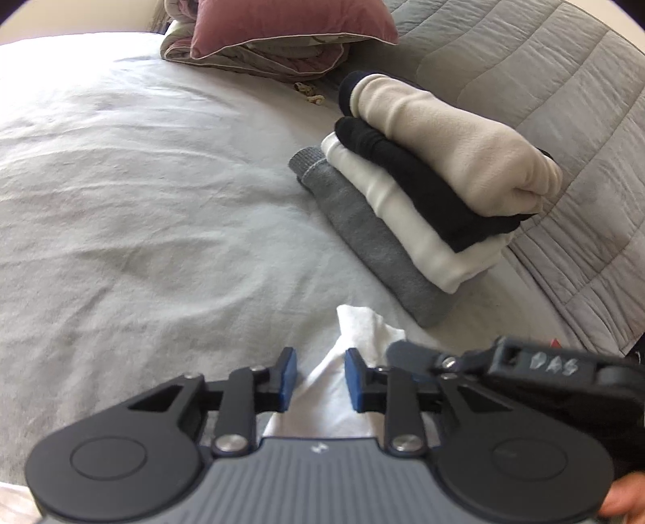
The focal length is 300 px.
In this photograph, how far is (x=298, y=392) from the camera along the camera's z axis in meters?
0.15

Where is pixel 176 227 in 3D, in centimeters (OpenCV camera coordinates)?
(-9.7, -3.8, 18.5)

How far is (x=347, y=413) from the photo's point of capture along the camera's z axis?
146mm

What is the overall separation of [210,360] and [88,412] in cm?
6.7

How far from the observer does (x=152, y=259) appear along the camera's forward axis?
0.526ft

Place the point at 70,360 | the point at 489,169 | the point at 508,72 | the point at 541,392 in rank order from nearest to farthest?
1. the point at 541,392
2. the point at 70,360
3. the point at 489,169
4. the point at 508,72

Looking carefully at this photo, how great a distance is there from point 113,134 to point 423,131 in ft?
0.92

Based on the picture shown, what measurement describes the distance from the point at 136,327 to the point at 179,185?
133mm

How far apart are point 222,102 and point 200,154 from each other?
7.31 inches

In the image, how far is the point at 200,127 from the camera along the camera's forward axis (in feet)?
0.95

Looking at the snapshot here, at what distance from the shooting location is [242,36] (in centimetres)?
41.7

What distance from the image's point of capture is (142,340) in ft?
0.42

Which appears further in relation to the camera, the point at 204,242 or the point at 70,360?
the point at 204,242

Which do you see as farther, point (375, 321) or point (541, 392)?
point (375, 321)

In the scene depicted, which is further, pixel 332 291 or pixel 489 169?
pixel 332 291

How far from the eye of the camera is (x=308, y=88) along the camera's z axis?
0.62m

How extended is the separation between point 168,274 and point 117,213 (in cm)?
6.5

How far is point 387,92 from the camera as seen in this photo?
19.0cm

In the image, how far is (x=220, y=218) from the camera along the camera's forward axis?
21.1cm

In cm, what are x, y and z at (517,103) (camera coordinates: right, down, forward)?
(38.0, -34.5, 40.6)

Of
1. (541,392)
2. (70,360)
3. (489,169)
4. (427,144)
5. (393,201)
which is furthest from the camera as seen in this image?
(393,201)

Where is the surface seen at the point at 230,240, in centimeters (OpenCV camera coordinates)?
(-6.2, -3.0, 20.2)

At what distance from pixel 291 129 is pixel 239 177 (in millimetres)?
188
